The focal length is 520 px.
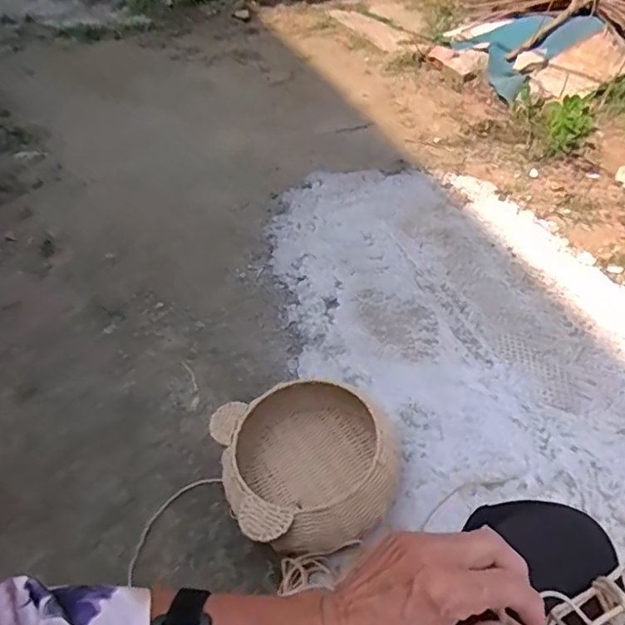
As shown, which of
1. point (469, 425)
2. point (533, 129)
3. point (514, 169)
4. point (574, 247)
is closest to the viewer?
point (469, 425)

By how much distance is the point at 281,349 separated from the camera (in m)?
1.213

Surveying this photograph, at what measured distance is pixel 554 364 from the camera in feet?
3.820

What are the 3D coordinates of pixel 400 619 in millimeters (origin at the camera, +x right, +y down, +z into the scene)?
(50, 174, 296)

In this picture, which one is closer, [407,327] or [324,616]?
[324,616]

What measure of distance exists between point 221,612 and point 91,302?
3.662 feet

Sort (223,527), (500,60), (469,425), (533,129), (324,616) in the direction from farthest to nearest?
(500,60) > (533,129) > (469,425) > (223,527) > (324,616)

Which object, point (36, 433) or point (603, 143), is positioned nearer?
point (36, 433)

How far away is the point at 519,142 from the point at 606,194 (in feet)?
1.328

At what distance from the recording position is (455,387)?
3.619ft

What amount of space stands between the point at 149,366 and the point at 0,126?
1.228 meters

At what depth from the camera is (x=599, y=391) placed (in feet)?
3.636

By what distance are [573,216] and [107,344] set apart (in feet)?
4.604

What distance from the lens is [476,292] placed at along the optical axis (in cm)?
134.0

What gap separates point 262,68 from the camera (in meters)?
2.546

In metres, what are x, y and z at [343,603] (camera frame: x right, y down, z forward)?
(0.019, 0.177, 0.316)

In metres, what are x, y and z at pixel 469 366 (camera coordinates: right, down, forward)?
(0.346, 0.118, 1.150)

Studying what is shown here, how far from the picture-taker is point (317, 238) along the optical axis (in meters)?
1.508

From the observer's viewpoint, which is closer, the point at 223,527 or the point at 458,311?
the point at 223,527

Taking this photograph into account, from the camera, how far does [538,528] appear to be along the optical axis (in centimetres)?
45.8

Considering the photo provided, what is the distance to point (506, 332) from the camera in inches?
48.79

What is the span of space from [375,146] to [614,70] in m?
1.114

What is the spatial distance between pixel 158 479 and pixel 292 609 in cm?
74.1
